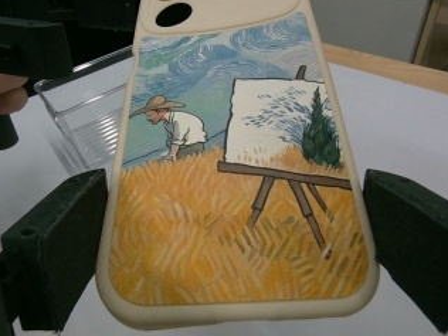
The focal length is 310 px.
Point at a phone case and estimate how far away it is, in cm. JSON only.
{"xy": [236, 243], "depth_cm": 8.0}
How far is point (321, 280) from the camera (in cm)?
7.6
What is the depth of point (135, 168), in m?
0.091
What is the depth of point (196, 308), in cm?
7.7
